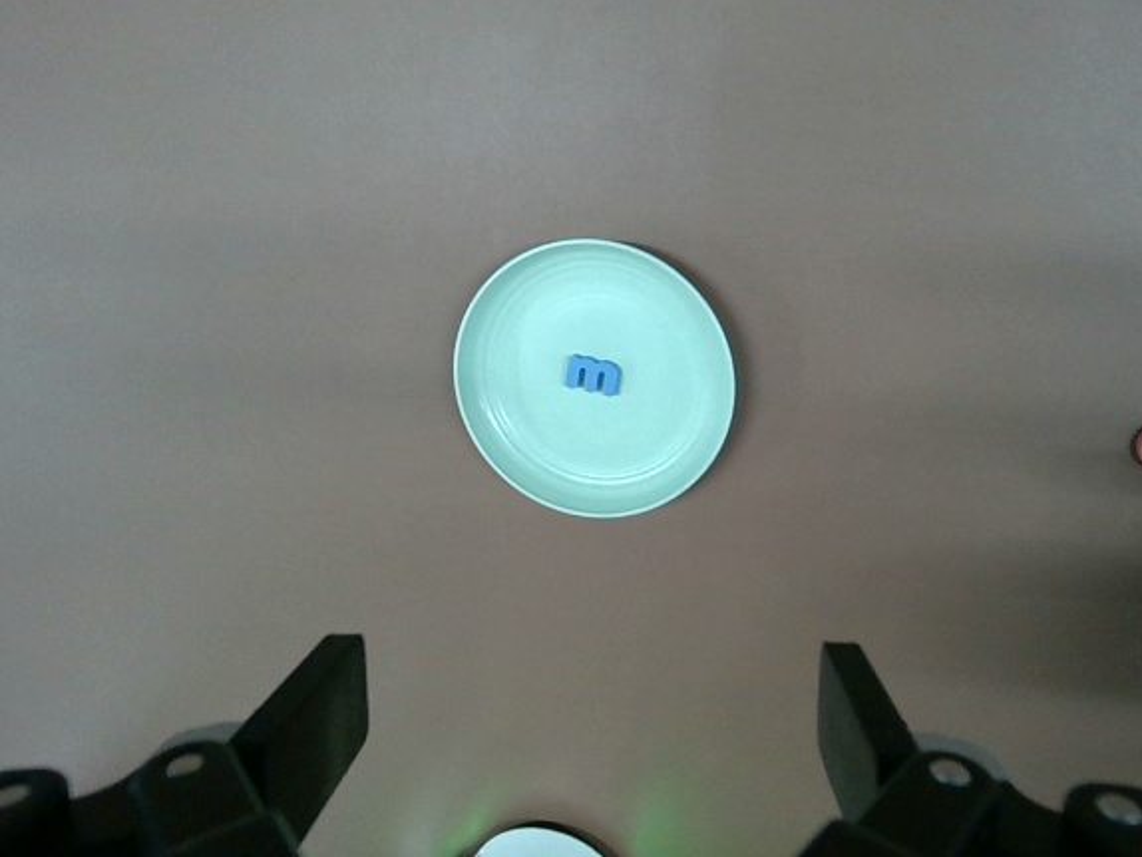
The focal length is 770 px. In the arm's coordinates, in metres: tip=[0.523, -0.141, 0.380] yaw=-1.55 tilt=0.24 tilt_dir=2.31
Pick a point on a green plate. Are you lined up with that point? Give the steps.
Green plate: pixel (508, 430)
Spot straight below the gripper: (724, 351)
Offset right in the picture ≈ -0.160 m
Offset up in the picture ≈ -0.066 m
Picture right, in the arm's axes = (cos(yaw), sin(yaw)) = (cos(-1.55), sin(-1.55)) = (0.021, -1.000)
Picture up, in the arm's axes = (-sin(yaw), cos(yaw)) = (1.000, 0.021)
Move = offset right * picture right + offset up * picture up = -0.160 * (0.021, -1.000) + (-0.066) * (1.000, 0.021) = (-0.069, 0.159) m
Goal = tip + move = (0.523, -0.141) + (-0.069, 0.159) = (0.454, 0.018) m
Distance to move = sqrt((-0.069)^2 + 0.159^2) = 0.173 m
Lined up (within 0.02 m)? 0.173 >= 0.02, so no
